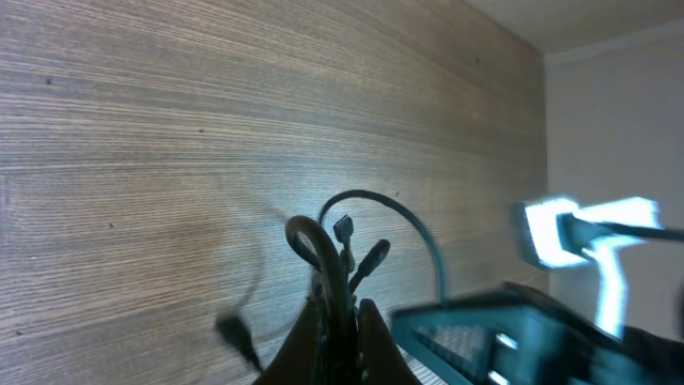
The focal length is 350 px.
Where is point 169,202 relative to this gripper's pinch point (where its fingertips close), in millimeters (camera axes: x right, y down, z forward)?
(-134, -27, 173)

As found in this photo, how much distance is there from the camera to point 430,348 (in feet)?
0.641

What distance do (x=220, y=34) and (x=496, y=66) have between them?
1.737 ft

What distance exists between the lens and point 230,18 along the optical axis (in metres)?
0.302

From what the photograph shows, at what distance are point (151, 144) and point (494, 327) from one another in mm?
262

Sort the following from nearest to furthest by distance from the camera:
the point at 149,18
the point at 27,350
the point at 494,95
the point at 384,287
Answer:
the point at 27,350, the point at 149,18, the point at 384,287, the point at 494,95

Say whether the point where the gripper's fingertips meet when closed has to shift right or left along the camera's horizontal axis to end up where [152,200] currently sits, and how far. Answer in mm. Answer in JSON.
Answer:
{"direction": "left", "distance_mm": 143}

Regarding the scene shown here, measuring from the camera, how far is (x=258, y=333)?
0.316 m

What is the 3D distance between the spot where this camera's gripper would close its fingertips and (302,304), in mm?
269

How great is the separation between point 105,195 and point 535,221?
28.1 cm

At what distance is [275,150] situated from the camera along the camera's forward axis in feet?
1.085

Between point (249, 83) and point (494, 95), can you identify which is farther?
point (494, 95)

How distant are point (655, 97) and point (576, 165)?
18.3cm

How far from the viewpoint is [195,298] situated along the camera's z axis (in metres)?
0.279

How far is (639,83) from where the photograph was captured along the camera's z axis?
0.693m

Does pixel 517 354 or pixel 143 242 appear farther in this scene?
pixel 143 242

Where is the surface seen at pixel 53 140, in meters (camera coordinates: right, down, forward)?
(-0.187, -0.034, 0.222)

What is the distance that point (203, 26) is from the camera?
287 mm

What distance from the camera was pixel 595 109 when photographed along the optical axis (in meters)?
0.746

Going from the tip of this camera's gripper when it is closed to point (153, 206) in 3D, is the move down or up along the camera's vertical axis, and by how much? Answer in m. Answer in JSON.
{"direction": "up", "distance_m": 0.023}

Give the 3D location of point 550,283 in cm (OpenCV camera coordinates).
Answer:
(49.3, 21.5, 81.5)

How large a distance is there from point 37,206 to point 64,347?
0.093 meters

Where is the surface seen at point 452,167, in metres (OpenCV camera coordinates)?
(0.170, -0.040, 0.537)

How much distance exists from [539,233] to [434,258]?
31.1cm

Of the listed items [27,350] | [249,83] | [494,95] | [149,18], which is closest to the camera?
[27,350]

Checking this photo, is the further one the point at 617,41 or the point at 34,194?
the point at 617,41

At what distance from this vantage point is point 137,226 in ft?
0.830
